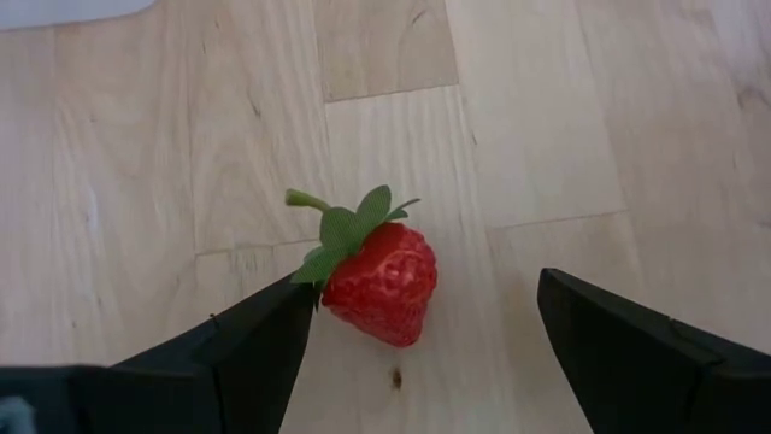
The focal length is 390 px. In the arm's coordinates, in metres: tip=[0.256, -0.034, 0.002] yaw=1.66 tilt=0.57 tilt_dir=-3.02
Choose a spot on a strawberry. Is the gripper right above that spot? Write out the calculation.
Strawberry: at (380, 280)
Spot straight below the gripper: (424, 285)
Gap right in the image ≈ -0.012 m
Gap up in the image ≈ 0.000 m
Image right, in the arm's axes = (cos(yaw), sin(yaw)) = (cos(1.66), sin(1.66)) = (-0.089, 0.996)
Image up, in the arm's axes = (-sin(yaw), cos(yaw)) = (-0.996, -0.089)
Move = gap right × image right + gap up × image up = -0.012 × (-0.089, 0.996) + 0.000 × (-0.996, -0.089) = (0.001, -0.012) m
Target = tip + move = (0.256, -0.034) + (0.001, -0.012) = (0.257, -0.046) m
Distance to move = √(0.001² + (-0.012)²) = 0.012 m
Lined up (within 0.02 m)? 0.012 < 0.02, so yes
